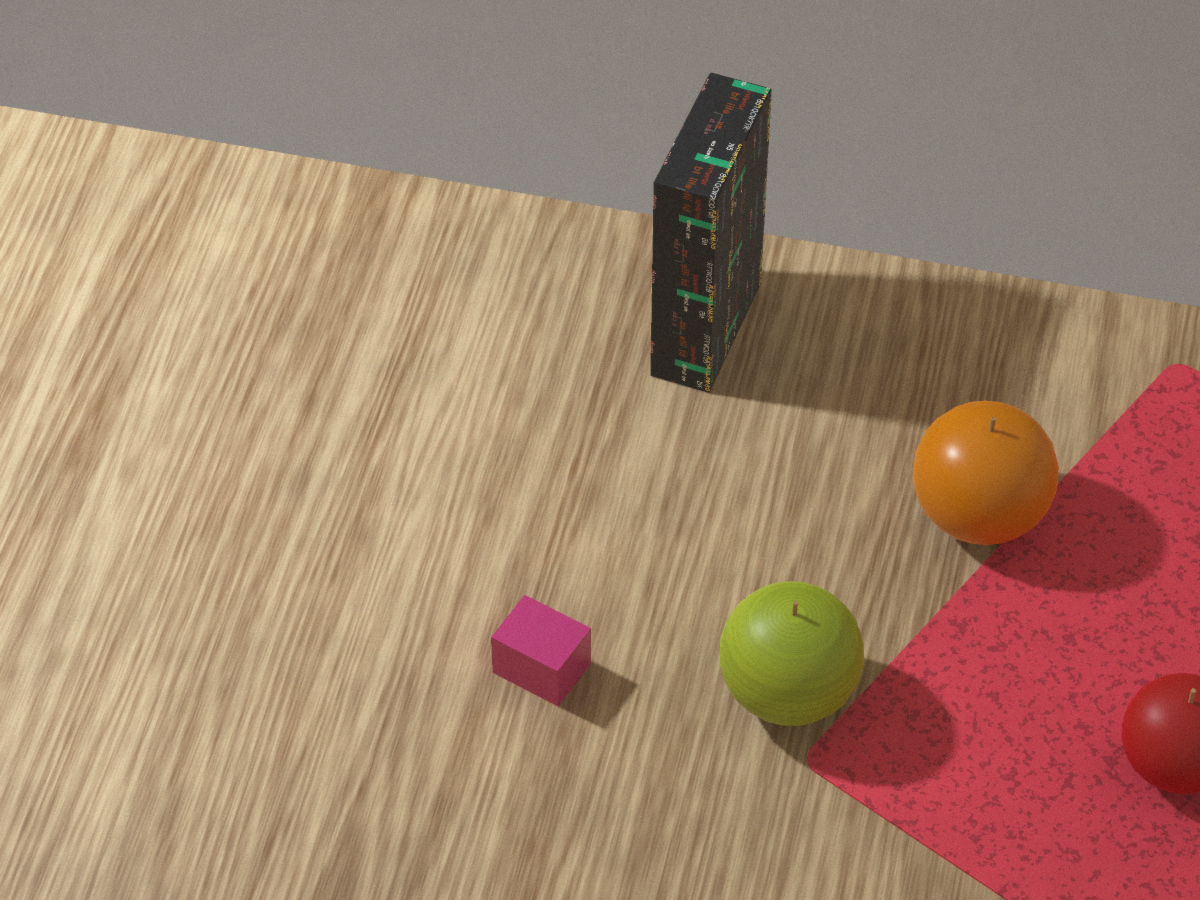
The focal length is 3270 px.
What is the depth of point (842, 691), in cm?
171.5
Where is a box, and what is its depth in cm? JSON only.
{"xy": [709, 231], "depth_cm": 179.2}
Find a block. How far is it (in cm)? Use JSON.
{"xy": [541, 650], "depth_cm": 174.3}
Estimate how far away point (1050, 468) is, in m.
1.79
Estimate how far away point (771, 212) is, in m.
3.21
